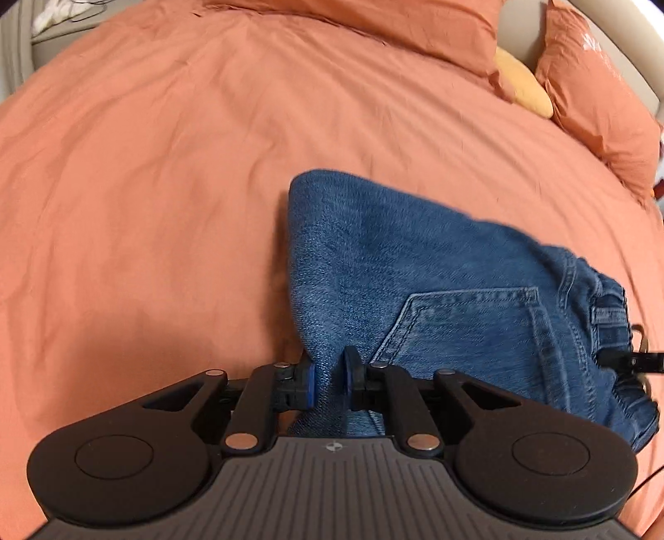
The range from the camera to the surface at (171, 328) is 14 cm.
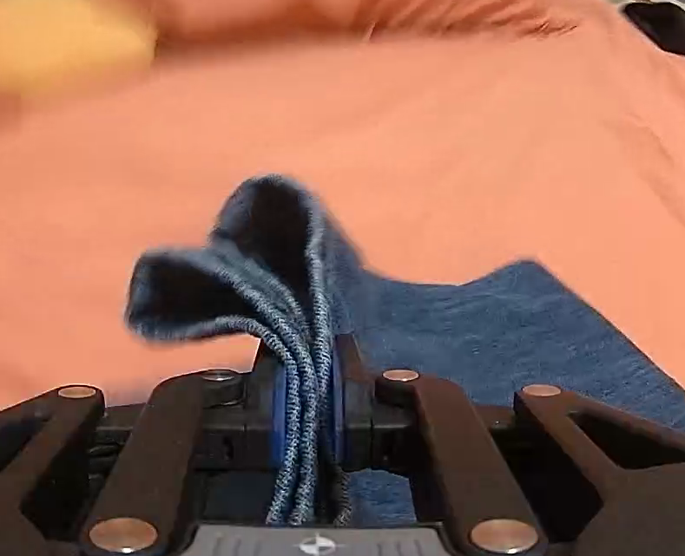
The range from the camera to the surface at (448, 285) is 33 cm.
